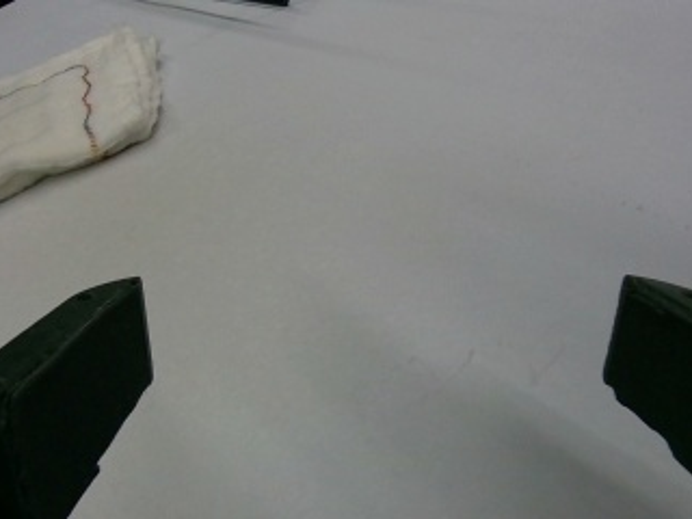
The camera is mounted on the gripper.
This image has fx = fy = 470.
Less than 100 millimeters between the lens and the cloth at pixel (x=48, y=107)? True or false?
false
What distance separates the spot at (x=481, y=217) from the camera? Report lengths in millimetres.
Maybe 174 millimeters.
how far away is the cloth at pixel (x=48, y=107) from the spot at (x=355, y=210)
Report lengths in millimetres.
They're about 213 millimeters apart.
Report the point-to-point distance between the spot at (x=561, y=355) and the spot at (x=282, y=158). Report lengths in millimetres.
Roughly 146 millimeters.
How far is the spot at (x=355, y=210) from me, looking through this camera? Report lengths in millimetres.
I'd say 190 millimeters.
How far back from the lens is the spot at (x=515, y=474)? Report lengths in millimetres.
Approximately 119 millimeters.
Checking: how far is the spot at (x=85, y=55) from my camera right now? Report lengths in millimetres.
About 317 millimeters.
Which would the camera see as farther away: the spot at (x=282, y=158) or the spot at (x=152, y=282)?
Looks like the spot at (x=282, y=158).
